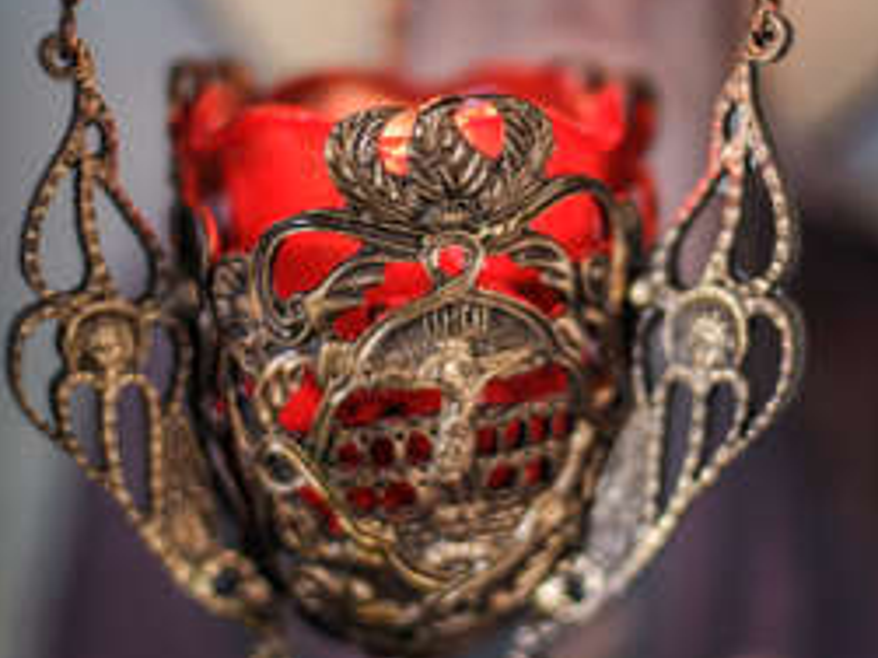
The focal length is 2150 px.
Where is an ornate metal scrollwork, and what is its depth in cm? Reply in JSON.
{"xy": [683, 383], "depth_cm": 38.4}
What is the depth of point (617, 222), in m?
0.37
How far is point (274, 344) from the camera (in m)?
0.35
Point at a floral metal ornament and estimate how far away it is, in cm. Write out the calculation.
Pixel: (414, 341)
Edge pixels: (407, 649), (421, 103)
Size in pixels = √((421 - 407)² + (649 - 103)²) = 546 px
Real size ≈ 9.0 cm
Depth = focal length × real size / size in pixels = 2150 × 9.0 / 546 = 35.4 cm
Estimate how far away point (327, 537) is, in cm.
36.1
